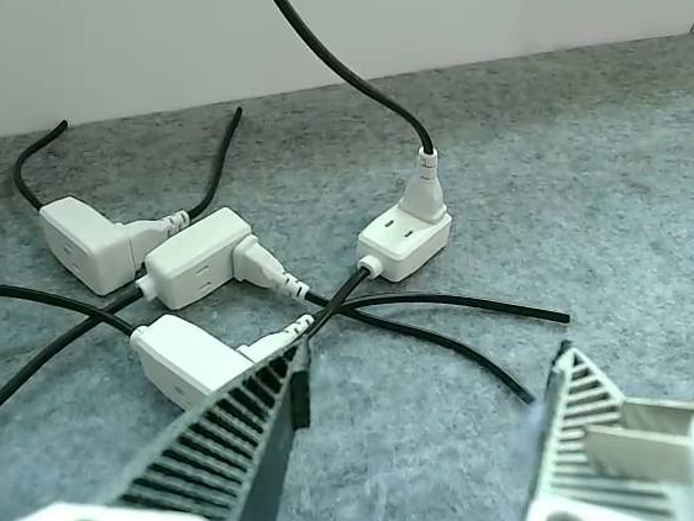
The spot at pixel (x=148, y=308) lies at roughly 259 mm from the camera.
The plug located at (x=424, y=187) lies at roughly 276 mm from the camera.
The spot at pixel (x=462, y=294) lies at roughly 278 mm from the camera.
The spot at pixel (x=189, y=203) lies at roughly 319 mm from the camera.
